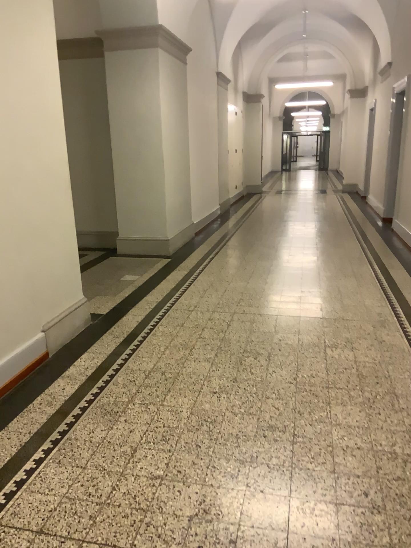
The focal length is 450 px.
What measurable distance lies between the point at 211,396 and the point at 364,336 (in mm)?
1499

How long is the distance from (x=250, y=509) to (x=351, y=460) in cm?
61

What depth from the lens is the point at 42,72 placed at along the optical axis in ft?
10.9

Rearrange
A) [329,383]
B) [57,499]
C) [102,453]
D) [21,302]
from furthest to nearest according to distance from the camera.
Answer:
[21,302] → [329,383] → [102,453] → [57,499]

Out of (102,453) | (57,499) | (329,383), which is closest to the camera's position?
(57,499)

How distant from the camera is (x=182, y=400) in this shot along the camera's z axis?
2.81 meters

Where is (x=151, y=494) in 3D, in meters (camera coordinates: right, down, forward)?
(-0.24, 1.02, 2.05)

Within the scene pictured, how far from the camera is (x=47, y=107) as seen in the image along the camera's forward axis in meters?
3.39

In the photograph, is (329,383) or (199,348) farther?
(199,348)

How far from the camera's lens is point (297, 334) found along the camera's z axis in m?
3.72

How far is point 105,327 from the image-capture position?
3.94 metres

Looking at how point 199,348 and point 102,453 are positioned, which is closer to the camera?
point 102,453

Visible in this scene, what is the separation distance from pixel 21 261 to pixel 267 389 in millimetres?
1885

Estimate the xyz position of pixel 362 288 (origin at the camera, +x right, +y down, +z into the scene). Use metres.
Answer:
(1.65, 0.22, 4.77)

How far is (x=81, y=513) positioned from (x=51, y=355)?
1.66 meters

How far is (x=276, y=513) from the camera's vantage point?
192 centimetres

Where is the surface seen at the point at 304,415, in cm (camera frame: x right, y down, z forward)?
(57, 85, 261)

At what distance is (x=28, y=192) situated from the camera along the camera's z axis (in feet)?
10.5

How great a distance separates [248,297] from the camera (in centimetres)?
453

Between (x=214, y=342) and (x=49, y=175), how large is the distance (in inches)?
71.2

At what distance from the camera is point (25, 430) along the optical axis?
2.53 meters

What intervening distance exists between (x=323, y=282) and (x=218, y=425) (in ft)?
9.28

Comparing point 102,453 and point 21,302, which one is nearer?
point 102,453
